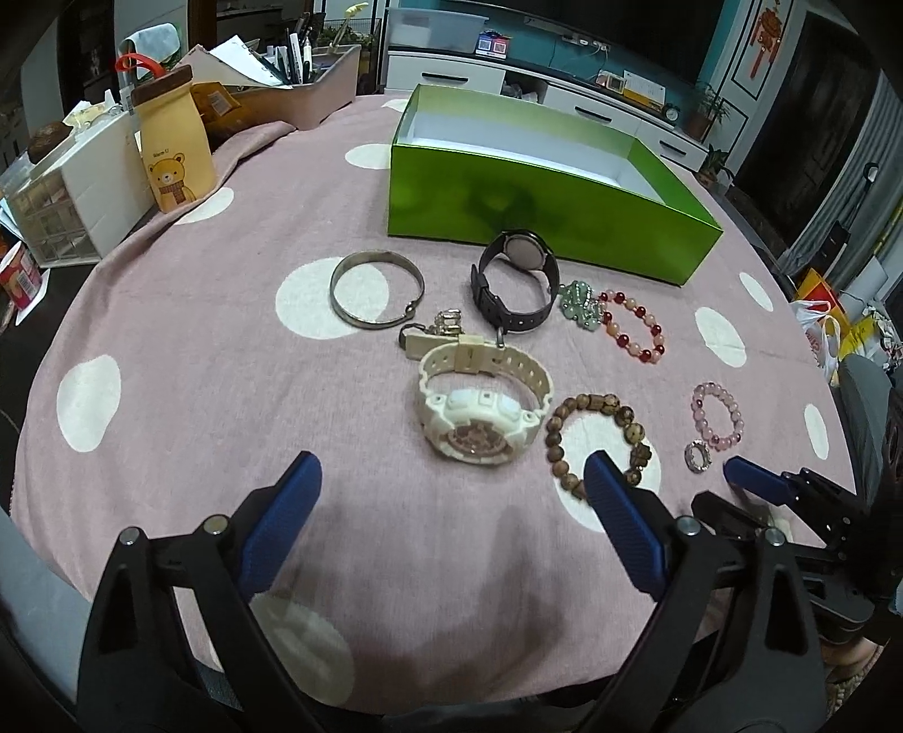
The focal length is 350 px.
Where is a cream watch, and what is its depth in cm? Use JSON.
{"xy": [474, 426], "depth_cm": 13.5}
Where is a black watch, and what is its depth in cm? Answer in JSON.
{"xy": [525, 248], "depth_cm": 22.4}
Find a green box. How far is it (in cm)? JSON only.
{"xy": [481, 164], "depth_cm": 19.2}
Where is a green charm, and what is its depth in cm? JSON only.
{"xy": [578, 304], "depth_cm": 21.9}
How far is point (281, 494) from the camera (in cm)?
8.4
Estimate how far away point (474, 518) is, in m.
0.14
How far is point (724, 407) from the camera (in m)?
0.21
